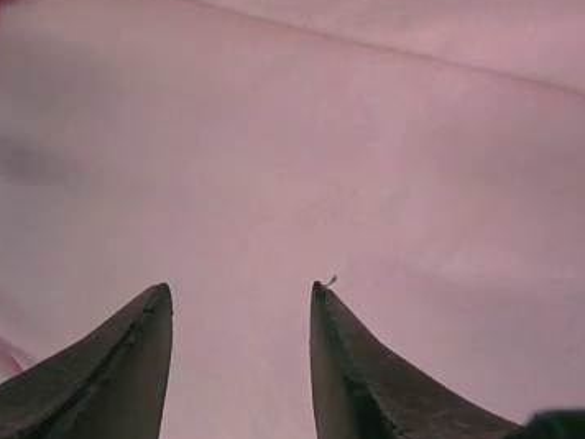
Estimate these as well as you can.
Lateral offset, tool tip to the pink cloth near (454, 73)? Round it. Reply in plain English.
I'd say 3 in right.
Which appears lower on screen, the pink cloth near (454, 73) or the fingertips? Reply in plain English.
In the shot, the fingertips appear lower than the pink cloth near (454, 73).
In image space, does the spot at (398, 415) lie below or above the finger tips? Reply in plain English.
The spot at (398, 415) appears below the finger tips in the picture.
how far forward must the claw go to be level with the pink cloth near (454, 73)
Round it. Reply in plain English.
4 in more.
